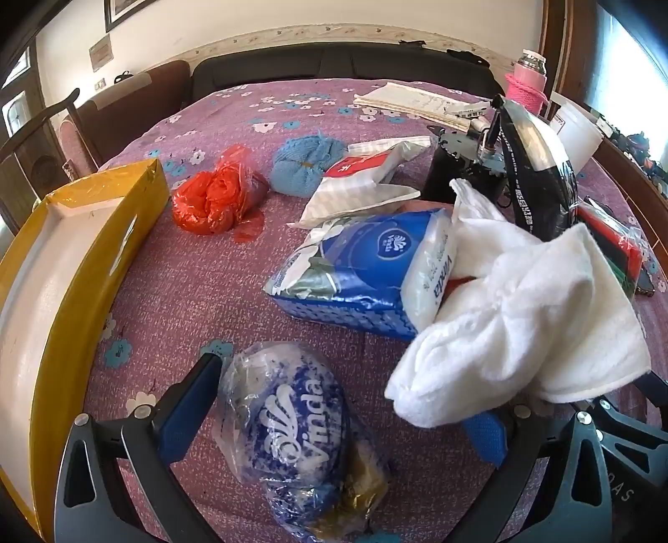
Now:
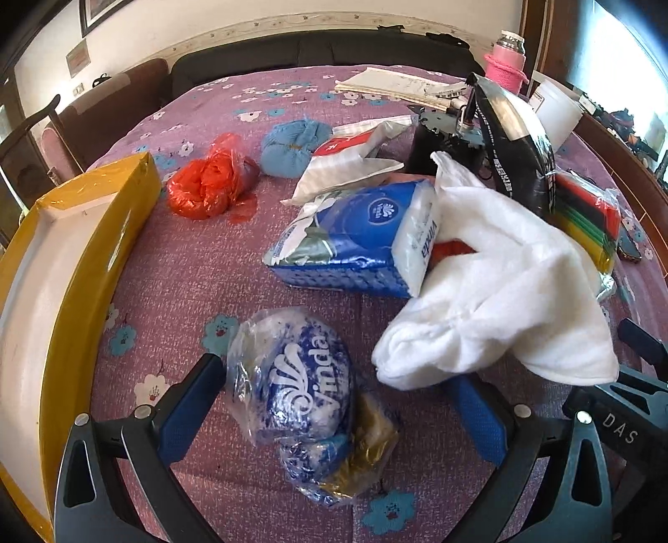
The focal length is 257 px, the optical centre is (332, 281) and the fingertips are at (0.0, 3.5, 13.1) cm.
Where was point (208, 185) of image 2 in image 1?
[214, 201]
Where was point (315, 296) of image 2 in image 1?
[317, 330]
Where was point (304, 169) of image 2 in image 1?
[314, 190]
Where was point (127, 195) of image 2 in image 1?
[133, 202]
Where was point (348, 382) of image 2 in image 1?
[341, 431]
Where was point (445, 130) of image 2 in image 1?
[466, 155]
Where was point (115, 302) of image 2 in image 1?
[113, 312]
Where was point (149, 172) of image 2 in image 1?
[157, 179]
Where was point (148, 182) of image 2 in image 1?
[155, 190]
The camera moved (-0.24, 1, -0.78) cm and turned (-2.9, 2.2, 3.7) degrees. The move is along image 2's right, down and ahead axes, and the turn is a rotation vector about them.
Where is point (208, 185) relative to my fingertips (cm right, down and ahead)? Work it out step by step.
In image 1: (214, 201)
Lens distortion: too large to triangulate
Depth by eye ≈ 14.7 cm
Right of the camera ≈ -8.1 cm
Down from the camera ≈ -6.3 cm
From the fingertips = (right, down, depth) - fingertips = (-8.1, -6.3, 14.7) - (0.0, 3.5, 13.1) = (-8.1, -9.8, 1.6) cm
Would the fingertips close on that exact spot? no
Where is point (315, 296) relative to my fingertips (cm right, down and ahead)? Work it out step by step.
In image 1: (317, 330)
Lens distortion: small
Without the rotation = (317, 330) rotated by (2.9, -2.2, -3.7) degrees = (310, 318)
Parallax in y = 318 - 296 = 22 px
Pixels from centre = 318 - 281 = 37 px
Depth = (focal length × move down - pixels from centre × move ahead) / parallax = (257 × 1 - 37 × (-0.78)) / 22 = (257 - (-28.86)) / 22 = 285.86 / 22 = 13.0 cm
Right of the camera = (x - centre x) × depth / focal length = (315 - 332) × 13.0 / 257 = -0.9 cm
Down from the camera = (y - centre y) × depth / focal length = (296 - 281) × 13.0 / 257 = 0.8 cm
From the fingertips = (right, down, depth) - fingertips = (-0.9, 0.8, 13.0) - (0.0, 3.5, 13.1) = (-0.9, -2.7, -0.1) cm
Would the fingertips close on that exact spot? no
